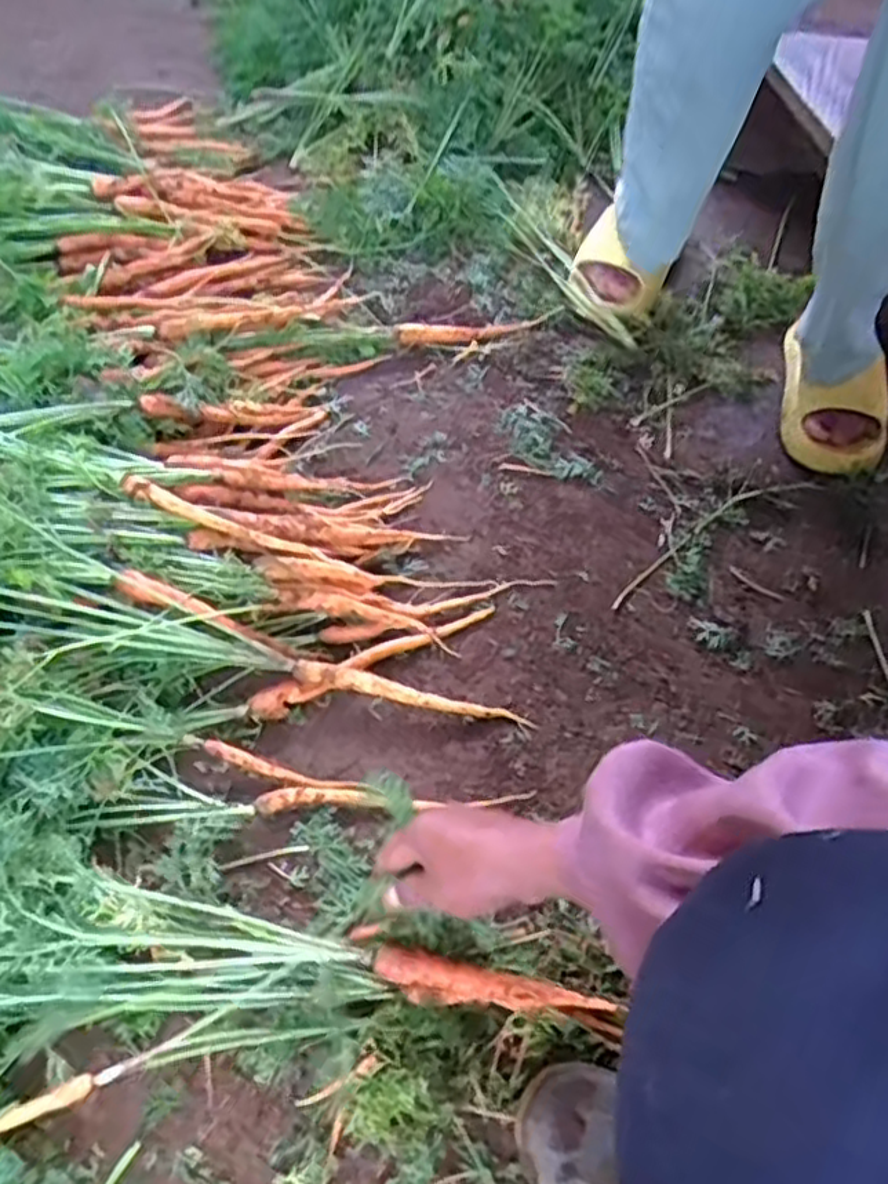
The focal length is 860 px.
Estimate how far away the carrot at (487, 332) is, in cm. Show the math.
Edges: (395, 333), (547, 320)
Actual size ≈ 18.1 cm
Size in pixels = √((547 − 395)² + (333 − 320)²) = 153 px
Distance from the camera = focal length × actual size / size in pixels = 860 × 18.1 / 153 = 101.7 cm
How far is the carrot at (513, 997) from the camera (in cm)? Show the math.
Edges: (372, 966), (617, 1025)
Actual size ≈ 16.8 cm
Size in pixels = √((617 − 372)² + (1025 − 966)²) = 252 px
Distance from the camera = focal length × actual size / size in pixels = 860 × 16.8 / 252 = 57.3 cm
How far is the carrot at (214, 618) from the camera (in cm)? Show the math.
Edges: (116, 578), (297, 656)
Actual size ≈ 16.9 cm
Size in pixels = √((297 − 116)² + (656 − 578)²) = 197 px
Distance from the camera = focal length × actual size / size in pixels = 860 × 16.9 / 197 = 73.8 cm
